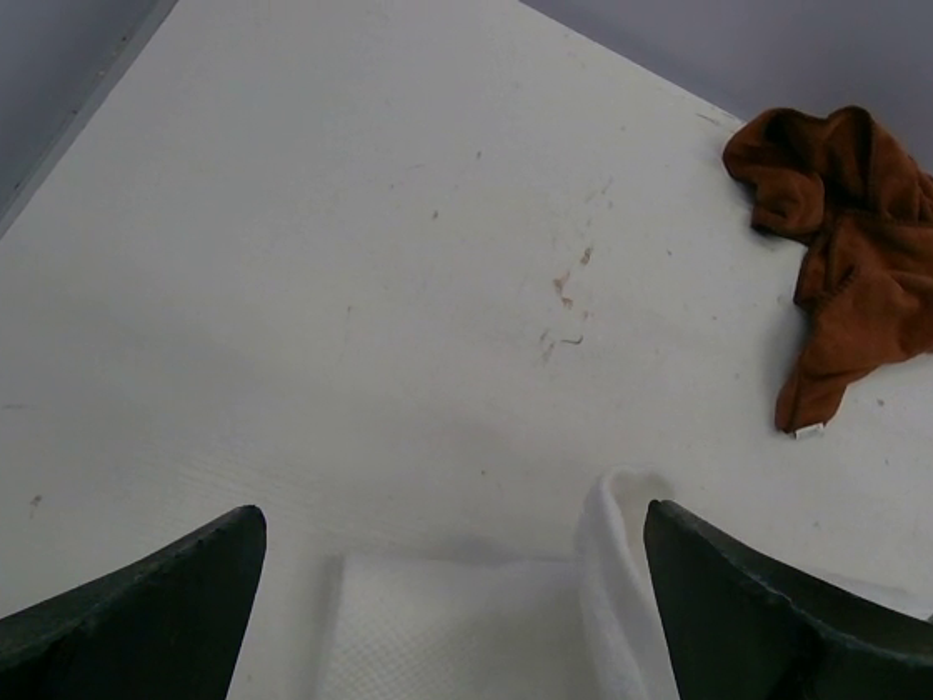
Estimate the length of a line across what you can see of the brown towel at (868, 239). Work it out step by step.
True span ≈ 19.4 cm
Edge pixels: (842, 110), (893, 363)
Span in pixels = sqrt((893 - 842)^2 + (363 - 110)^2) = 258 px
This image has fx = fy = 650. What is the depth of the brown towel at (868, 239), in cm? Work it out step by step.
Depth = focal length * true span / span in pixels = 650 * 19.4 / 258 = 48.9 cm
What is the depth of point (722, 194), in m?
0.510
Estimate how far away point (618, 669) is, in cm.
21.1
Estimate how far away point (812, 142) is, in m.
0.484
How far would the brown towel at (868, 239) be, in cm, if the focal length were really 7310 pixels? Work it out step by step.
Depth = focal length * true span / span in pixels = 7310 * 19.4 / 258 = 549.7 cm
